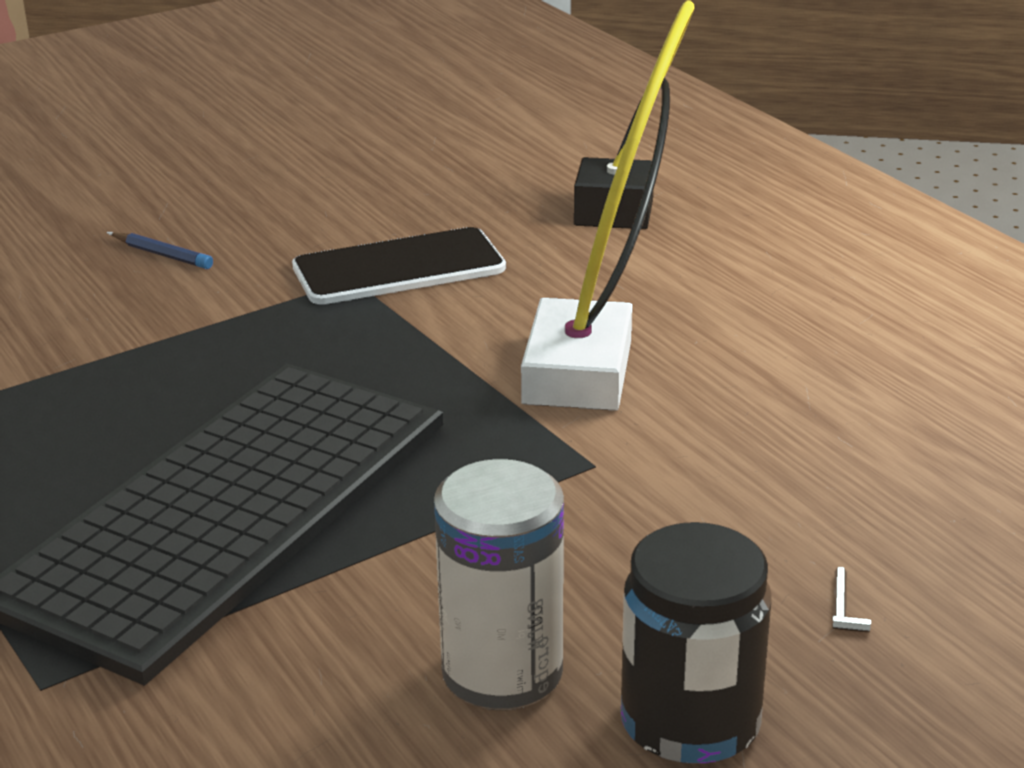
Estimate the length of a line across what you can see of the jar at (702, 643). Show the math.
Real size ~ 7.1 cm
Opposite edges: (623, 637), (767, 648)
Size in the image = sqrt((767 - 623)**2 + (648 - 637)**2) = 144 px
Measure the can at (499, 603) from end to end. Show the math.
Real size ~ 13.3 cm
Opposite edges: (499, 459), (499, 709)
Size in the image = 709 - 459 = 250 px
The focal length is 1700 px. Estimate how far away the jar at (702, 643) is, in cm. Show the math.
Depth = focal length * real size / size in the image = 1700 * 7.1 / 144 = 83.8 cm
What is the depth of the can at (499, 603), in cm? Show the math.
Depth = focal length * real size / size in the image = 1700 * 13.3 / 250 = 90.4 cm
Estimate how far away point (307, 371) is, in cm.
118.1
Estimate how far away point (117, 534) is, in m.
1.018
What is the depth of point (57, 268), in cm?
135.2
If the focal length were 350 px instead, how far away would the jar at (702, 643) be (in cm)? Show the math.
Depth = focal length * real size / size in the image = 350 * 7.1 / 144 = 17.3 cm
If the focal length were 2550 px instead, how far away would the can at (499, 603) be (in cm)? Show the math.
Depth = focal length * real size / size in the image = 2550 * 13.3 / 250 = 135.7 cm
